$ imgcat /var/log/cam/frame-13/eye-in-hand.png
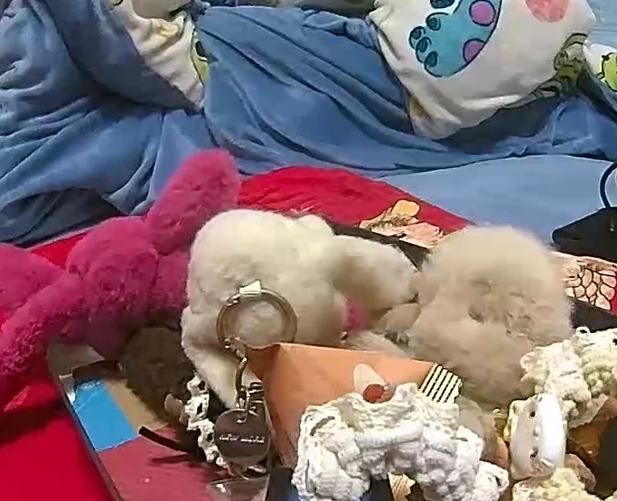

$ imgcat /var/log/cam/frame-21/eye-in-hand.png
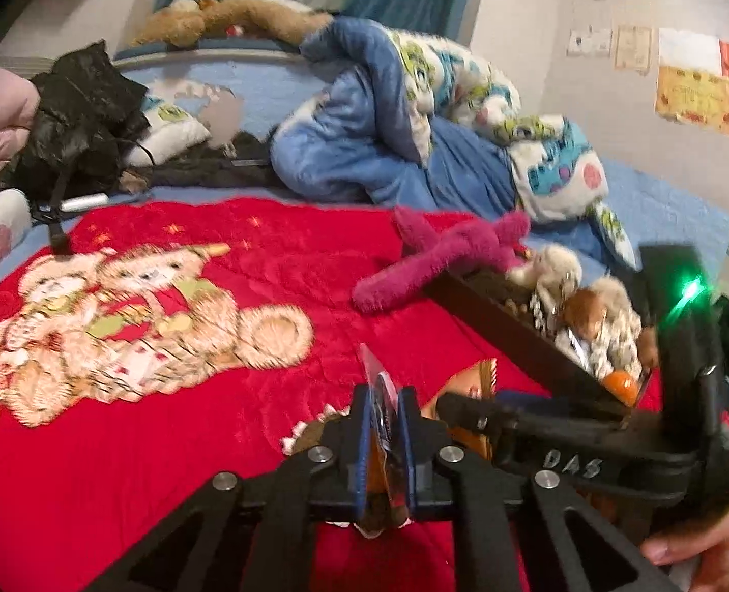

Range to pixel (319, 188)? 26.6 inches
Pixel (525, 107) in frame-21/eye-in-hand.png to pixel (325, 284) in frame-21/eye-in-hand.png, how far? 57.6 inches
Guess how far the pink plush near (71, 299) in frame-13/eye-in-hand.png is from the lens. 9.7 inches
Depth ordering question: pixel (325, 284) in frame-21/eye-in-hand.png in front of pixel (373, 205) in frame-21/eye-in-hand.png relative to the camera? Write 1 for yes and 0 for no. 1
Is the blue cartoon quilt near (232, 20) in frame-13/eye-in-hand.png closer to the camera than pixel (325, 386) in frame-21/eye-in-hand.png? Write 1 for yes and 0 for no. 0
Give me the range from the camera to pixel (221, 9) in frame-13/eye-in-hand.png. 33.2 inches
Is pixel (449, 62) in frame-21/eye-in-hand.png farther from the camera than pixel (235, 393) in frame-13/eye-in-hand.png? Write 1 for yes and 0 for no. 1
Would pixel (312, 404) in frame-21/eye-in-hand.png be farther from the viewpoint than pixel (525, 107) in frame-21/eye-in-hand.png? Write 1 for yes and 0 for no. 0
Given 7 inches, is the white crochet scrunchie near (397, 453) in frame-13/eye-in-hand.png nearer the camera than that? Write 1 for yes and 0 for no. 1
